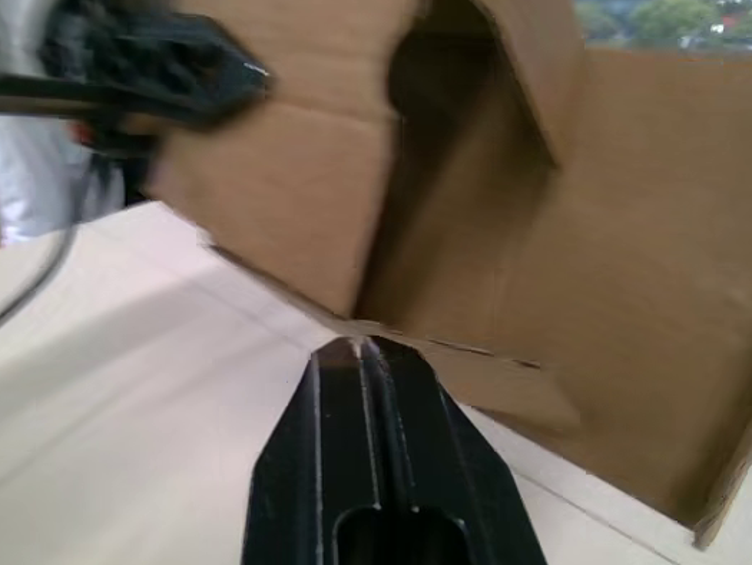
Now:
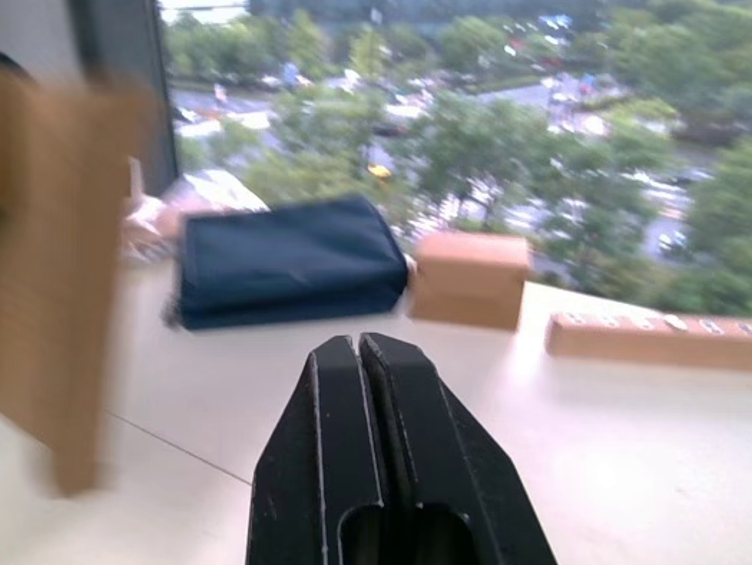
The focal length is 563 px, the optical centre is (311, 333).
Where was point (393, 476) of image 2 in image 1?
on the gripper
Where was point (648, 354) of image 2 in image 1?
out of view
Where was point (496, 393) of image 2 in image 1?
out of view
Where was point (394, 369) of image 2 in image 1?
on the gripper
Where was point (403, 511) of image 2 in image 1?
on the gripper
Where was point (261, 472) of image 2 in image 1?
on the gripper
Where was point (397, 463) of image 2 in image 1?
on the gripper
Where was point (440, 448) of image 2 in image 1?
on the gripper
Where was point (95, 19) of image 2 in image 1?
out of view
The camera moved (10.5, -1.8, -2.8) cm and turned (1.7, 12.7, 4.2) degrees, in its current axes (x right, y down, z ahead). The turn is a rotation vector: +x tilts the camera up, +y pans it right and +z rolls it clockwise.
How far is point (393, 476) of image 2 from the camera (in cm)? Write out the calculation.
Same point in image 1: it moves with the camera, so can't triangulate
Depth ≈ 6.5 cm
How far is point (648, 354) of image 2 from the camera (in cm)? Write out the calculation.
Same point in image 1: out of view, so can't triangulate
Depth ≈ 46.3 cm
